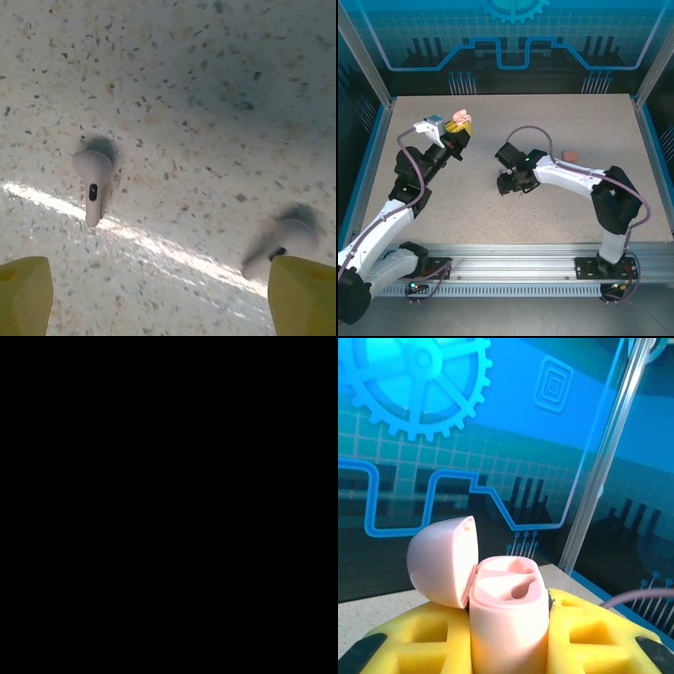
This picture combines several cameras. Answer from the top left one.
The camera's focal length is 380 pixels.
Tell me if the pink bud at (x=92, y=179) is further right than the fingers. No.
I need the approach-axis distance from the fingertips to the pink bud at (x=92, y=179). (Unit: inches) 2.2 in.
